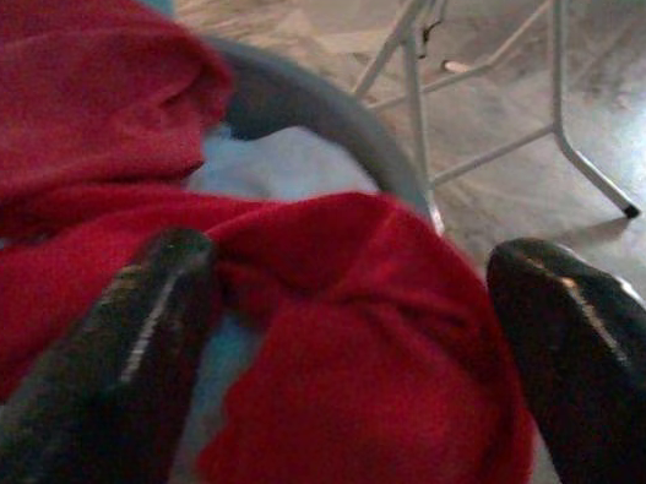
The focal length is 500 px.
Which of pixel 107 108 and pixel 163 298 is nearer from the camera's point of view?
pixel 163 298

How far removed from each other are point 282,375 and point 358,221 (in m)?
0.040

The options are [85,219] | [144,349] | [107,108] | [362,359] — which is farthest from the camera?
[107,108]

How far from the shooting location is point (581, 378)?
69mm

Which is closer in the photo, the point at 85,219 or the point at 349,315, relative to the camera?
the point at 349,315

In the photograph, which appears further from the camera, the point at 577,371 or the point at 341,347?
the point at 341,347

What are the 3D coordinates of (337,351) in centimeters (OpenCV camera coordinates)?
(0.3, 2.2, 10.2)

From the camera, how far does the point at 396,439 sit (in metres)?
0.089

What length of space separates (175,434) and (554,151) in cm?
115.1

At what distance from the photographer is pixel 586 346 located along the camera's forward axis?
0.067 m

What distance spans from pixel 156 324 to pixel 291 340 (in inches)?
1.66

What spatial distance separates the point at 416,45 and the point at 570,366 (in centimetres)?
69.8

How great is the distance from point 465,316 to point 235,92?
0.683 feet

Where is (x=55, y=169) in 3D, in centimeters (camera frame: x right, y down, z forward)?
(-9.1, -2.5, 16.6)

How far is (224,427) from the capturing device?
4.05 inches

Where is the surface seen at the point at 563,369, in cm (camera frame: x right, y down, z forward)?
(3.6, 1.9, 7.3)

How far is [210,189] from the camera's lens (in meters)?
0.202

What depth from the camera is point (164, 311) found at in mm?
70

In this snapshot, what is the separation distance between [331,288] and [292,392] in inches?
1.04

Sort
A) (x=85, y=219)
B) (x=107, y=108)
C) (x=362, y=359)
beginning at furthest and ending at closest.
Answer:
(x=107, y=108), (x=85, y=219), (x=362, y=359)

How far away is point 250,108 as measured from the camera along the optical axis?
0.269 meters

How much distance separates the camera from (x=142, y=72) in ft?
0.717

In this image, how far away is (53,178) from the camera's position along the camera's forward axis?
0.162m
